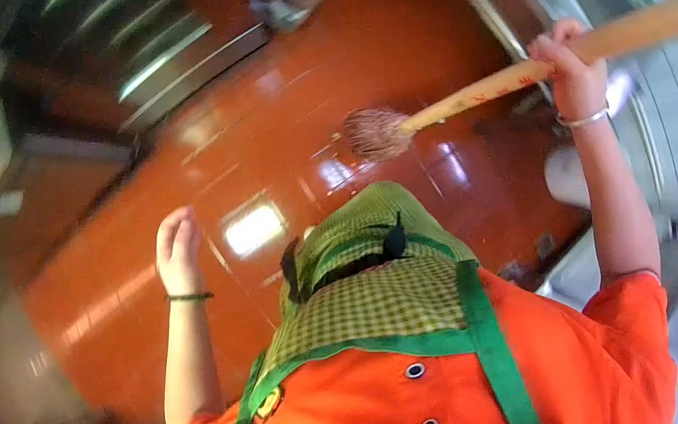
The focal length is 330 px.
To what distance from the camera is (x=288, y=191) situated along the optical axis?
1659mm

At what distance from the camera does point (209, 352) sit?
14.41 inches

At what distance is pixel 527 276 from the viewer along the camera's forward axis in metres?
1.340

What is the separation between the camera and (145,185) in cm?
121.3

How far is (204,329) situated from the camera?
369mm

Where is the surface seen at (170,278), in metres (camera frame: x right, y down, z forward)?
(-0.207, 0.085, 0.358)

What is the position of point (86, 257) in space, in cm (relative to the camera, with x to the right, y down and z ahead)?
(-119.3, 23.1, 118.5)

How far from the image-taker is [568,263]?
3.776 feet

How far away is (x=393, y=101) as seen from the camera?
1.794m

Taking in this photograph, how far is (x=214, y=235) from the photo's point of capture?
4.338 ft

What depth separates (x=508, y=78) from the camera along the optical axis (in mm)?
316
